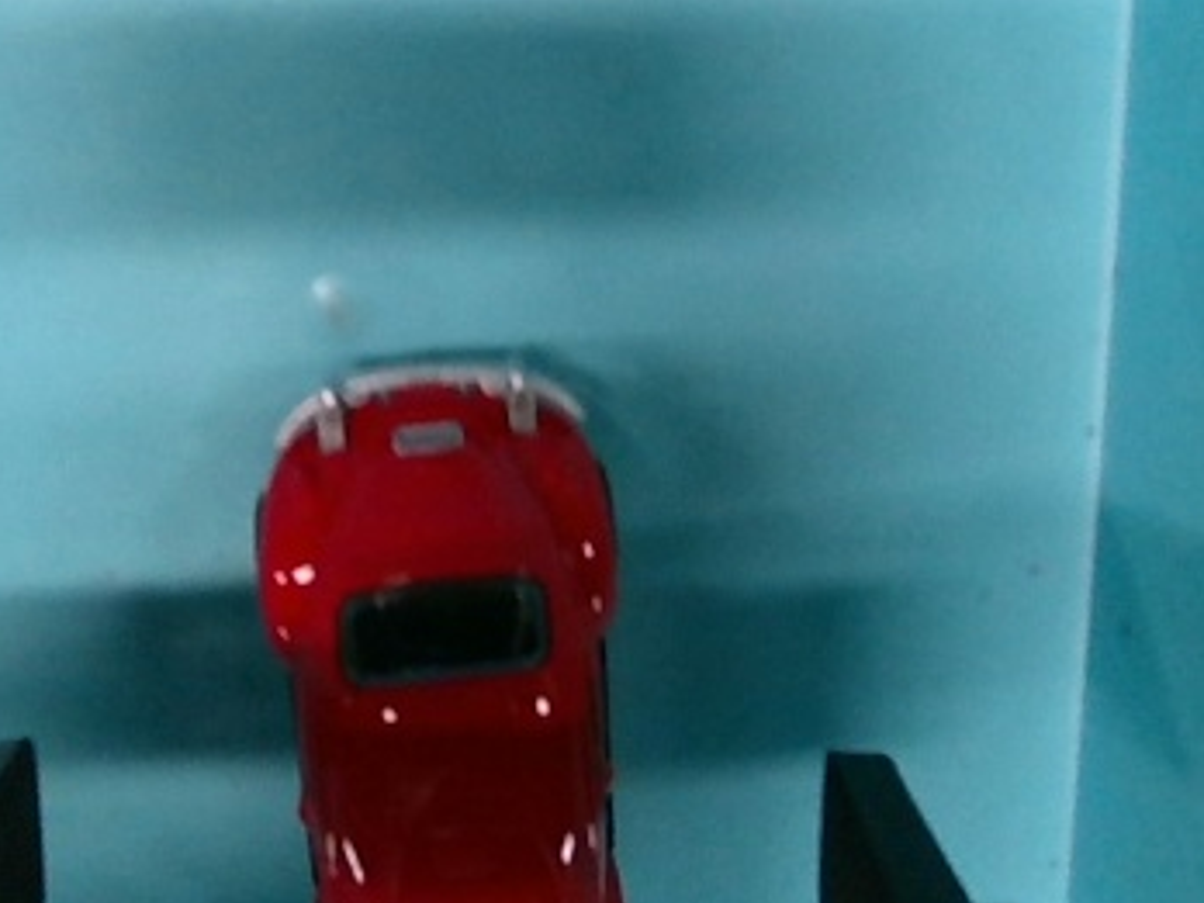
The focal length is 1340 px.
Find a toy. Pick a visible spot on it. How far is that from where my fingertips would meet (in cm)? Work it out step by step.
Where the fingertips would meet: pixel (442, 786), depth ≈ 16.4 cm
Toy: pixel (434, 510), depth ≈ 15.6 cm
Ahead = object depth - fingertip depth = 15.6 - 16.4 = -0.8 cm
Right of the fingertips ≈ 0.0 cm
Down from the fingertips ≈ -3.5 cm
Straight-line distance = sqrt(ahead^2 + right^2 + down^2) = sqrt((-0.8)^2 + 0.0^2 + (-3.5)^2) = 3.6 cm
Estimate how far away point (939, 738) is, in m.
0.211
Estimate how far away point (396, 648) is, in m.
0.153
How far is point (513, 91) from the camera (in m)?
0.174
